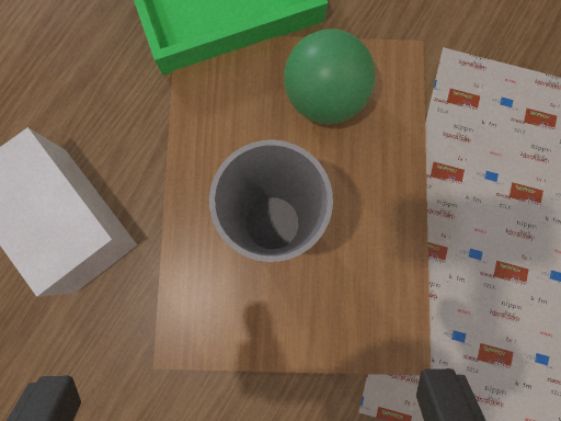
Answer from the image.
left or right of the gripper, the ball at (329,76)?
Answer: Right
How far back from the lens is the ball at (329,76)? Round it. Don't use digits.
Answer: Twenty-nine centimetres
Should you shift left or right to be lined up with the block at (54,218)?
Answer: Left
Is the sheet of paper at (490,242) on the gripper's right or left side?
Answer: Right
